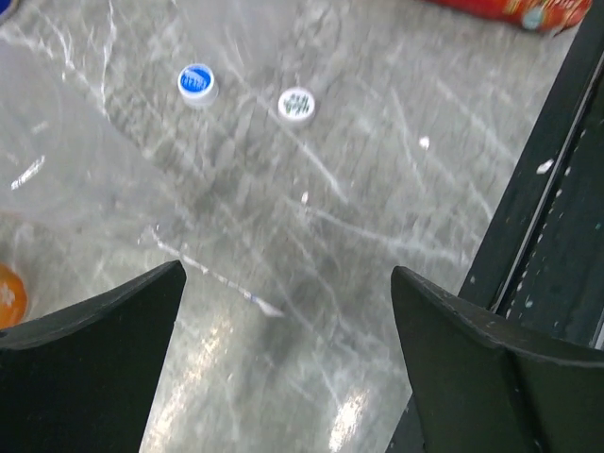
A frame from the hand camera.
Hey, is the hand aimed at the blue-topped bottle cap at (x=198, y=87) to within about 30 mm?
No
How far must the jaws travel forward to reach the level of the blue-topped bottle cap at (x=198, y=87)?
~19.0 cm
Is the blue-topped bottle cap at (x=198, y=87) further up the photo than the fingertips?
Yes
